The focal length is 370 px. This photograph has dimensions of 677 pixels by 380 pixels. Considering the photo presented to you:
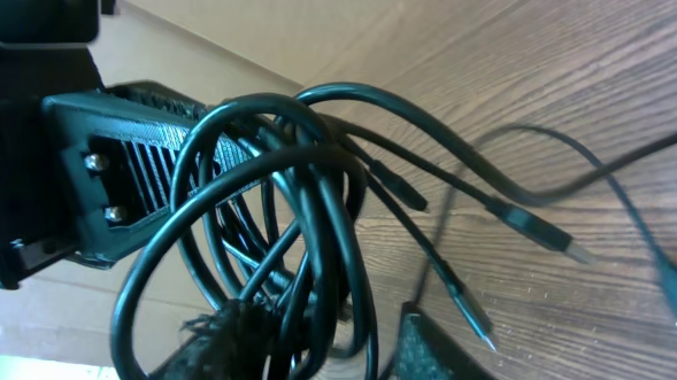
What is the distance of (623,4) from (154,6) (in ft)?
2.770

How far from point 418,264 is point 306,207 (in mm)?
317

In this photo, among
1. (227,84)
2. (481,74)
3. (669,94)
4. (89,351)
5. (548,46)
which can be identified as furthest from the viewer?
(227,84)

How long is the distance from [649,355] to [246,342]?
23.0 centimetres

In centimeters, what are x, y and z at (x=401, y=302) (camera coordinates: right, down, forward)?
(6.5, 11.7, 39.0)

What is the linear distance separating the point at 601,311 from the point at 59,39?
0.310 m

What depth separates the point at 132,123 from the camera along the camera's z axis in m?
0.126

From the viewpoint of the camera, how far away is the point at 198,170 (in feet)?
0.367

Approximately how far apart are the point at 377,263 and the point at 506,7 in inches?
12.19

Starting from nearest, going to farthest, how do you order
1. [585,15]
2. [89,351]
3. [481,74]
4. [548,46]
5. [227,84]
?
[585,15] → [548,46] → [481,74] → [89,351] → [227,84]

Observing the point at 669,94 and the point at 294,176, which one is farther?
the point at 669,94

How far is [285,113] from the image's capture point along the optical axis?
0.091 meters

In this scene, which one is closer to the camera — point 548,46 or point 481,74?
point 548,46

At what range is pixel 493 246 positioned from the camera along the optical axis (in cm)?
31.0

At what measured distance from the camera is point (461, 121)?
0.389 meters

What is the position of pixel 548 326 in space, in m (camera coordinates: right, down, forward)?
(0.141, 0.091, 0.253)

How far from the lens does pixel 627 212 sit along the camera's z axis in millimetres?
231

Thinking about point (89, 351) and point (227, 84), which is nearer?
point (89, 351)

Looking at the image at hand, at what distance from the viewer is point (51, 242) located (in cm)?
14.2

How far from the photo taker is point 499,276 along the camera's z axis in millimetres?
297

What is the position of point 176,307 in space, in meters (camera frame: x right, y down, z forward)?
(-0.371, 0.268, 0.845)

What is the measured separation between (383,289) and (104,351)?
68.0 cm

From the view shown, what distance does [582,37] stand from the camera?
292 millimetres
